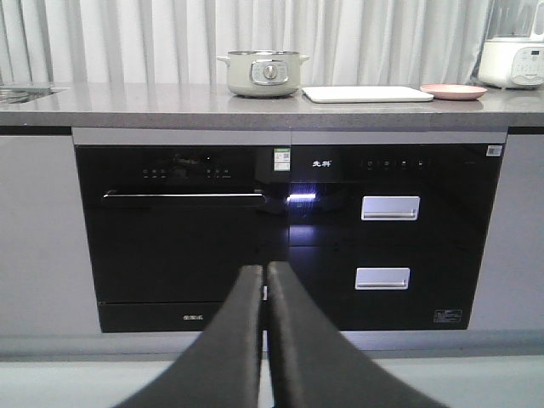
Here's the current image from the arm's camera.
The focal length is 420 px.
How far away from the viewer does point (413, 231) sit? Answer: 4.1 ft
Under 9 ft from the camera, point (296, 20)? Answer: yes
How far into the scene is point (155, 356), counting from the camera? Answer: 4.5 ft
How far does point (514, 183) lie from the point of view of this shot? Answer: 3.9 ft
